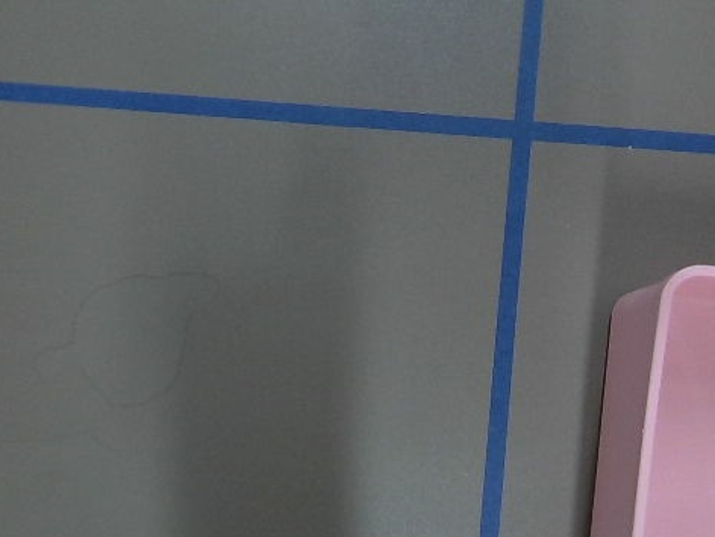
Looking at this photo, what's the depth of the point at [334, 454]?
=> roughly 369 mm
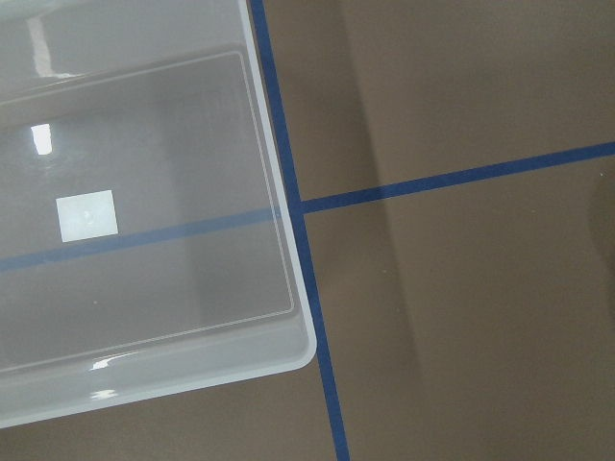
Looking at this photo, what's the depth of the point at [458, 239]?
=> roughly 349 mm
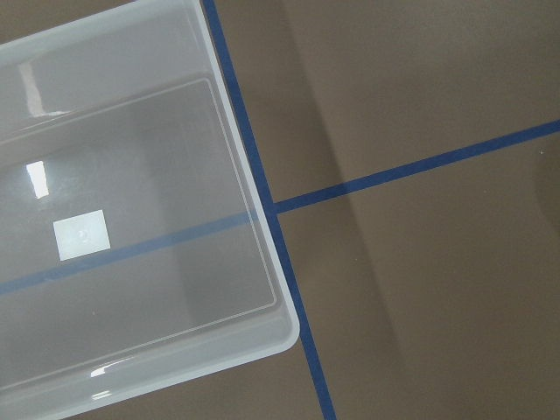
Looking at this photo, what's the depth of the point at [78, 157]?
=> roughly 360 mm
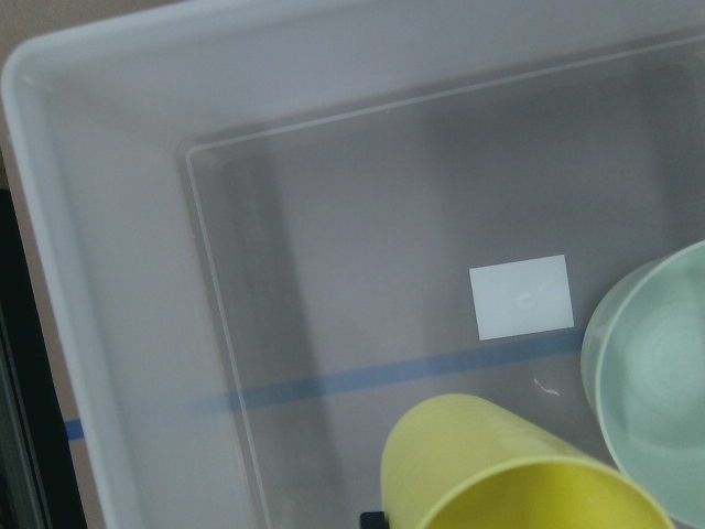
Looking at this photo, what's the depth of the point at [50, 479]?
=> roughly 257 mm
